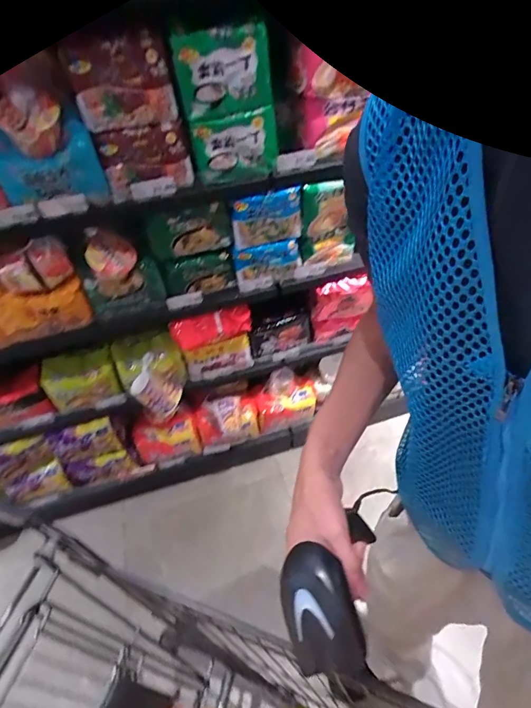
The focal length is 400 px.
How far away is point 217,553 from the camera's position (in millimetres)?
1371

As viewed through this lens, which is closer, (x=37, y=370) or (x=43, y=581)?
(x=43, y=581)

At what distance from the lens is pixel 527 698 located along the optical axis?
1.636 ft

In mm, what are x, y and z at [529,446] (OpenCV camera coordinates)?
(181, 63, 277)

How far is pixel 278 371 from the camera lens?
1.395 metres

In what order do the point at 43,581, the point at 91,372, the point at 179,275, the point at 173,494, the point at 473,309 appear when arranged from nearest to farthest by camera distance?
1. the point at 473,309
2. the point at 43,581
3. the point at 179,275
4. the point at 91,372
5. the point at 173,494

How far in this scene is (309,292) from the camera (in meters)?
1.153

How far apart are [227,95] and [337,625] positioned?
84.6cm

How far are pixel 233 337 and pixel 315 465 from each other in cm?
79.8

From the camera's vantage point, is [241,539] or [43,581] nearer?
[43,581]

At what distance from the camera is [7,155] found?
26.77 inches

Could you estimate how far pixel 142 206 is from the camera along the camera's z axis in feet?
2.756

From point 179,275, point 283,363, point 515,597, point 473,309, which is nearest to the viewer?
point 473,309

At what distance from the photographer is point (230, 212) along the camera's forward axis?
94.1 cm

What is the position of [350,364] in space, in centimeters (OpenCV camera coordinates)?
(10.5, 1.3, 49.8)

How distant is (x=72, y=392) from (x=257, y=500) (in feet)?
2.470

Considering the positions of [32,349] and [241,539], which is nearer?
[32,349]

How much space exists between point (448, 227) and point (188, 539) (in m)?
1.425

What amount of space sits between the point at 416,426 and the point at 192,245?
73.1 cm

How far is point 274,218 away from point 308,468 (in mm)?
683

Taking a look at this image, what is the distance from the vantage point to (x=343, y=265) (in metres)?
1.125

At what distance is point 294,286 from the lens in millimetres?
1120

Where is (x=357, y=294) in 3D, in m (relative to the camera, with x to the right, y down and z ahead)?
(0.261, -0.169, 1.153)
